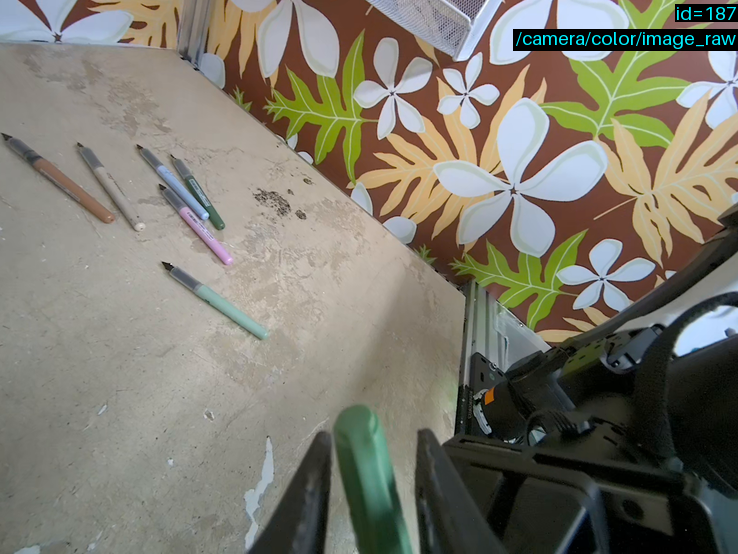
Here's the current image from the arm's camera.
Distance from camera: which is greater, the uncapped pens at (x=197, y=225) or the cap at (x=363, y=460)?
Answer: That's the uncapped pens.
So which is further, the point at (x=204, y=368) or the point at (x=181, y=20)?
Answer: Farther: the point at (x=181, y=20)
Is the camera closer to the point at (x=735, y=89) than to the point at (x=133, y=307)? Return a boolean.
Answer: false
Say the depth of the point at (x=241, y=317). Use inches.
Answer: 12.5 inches from the camera.
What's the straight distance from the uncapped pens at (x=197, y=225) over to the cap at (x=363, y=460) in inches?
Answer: 14.0 inches
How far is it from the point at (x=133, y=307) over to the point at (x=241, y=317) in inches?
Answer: Around 3.5 inches, point to point.
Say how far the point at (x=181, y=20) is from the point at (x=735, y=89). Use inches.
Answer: Around 34.7 inches, point to point.
